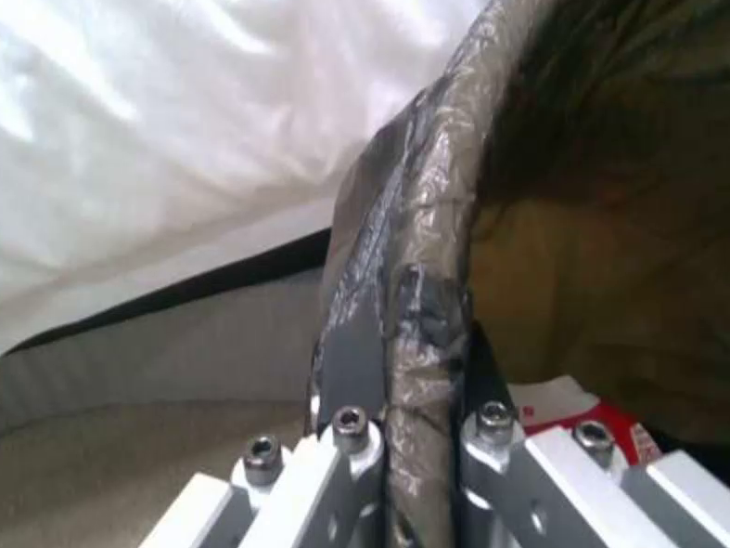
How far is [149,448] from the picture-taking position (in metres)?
0.597

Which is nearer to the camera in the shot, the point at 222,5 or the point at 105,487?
the point at 222,5

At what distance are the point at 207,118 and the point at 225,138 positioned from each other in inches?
0.81

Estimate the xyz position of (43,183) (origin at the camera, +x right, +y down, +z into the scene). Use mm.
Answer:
(-275, -58, 381)

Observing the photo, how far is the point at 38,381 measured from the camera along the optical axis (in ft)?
1.953

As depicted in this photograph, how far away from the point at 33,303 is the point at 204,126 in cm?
22.6

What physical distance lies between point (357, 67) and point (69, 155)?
0.251 meters

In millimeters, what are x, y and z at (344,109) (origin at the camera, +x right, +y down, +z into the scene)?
(-19, -112, 417)

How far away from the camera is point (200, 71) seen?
376 millimetres

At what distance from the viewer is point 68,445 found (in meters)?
0.599

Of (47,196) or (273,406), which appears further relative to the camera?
(273,406)

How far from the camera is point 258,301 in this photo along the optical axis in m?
0.615

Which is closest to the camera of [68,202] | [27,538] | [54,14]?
[54,14]

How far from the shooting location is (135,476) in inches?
22.46

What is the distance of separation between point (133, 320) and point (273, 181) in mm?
286

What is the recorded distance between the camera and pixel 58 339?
569mm

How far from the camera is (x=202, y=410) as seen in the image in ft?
2.098

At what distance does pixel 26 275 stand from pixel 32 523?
0.898 feet

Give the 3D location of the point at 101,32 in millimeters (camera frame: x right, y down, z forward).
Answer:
(-204, -140, 350)

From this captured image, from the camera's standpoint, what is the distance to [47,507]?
0.546m

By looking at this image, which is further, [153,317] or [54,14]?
[153,317]

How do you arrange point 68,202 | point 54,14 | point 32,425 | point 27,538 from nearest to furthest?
point 54,14 < point 68,202 < point 27,538 < point 32,425

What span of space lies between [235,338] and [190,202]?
232 mm
